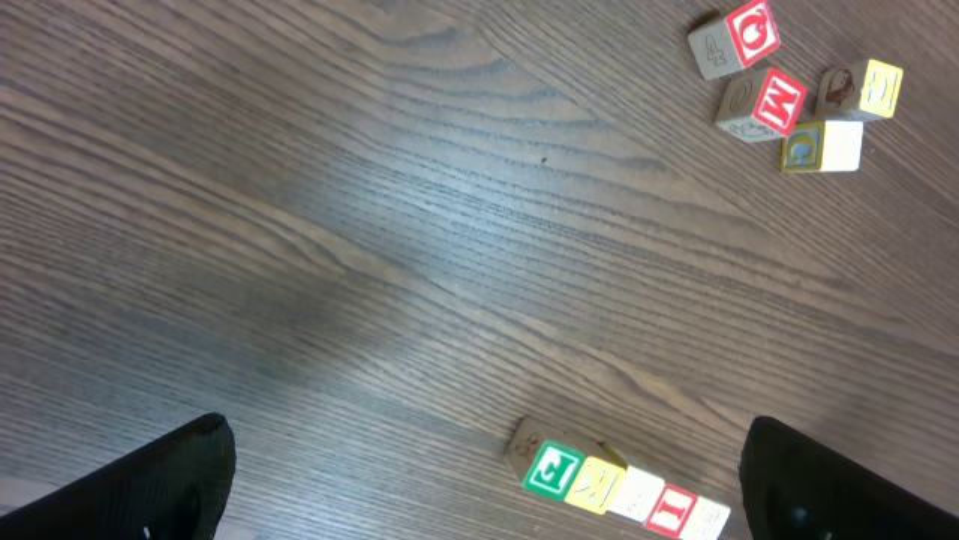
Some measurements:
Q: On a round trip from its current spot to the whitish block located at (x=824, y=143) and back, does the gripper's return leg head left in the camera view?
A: Yes.
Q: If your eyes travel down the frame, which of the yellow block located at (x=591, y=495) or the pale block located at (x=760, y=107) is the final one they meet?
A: The yellow block.
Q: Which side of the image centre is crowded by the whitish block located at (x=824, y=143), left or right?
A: Right.
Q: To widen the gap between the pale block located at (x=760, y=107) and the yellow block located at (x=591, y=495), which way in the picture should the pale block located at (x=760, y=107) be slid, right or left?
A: Right.
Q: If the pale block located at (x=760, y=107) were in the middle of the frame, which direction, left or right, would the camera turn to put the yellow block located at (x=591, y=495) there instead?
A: Left.
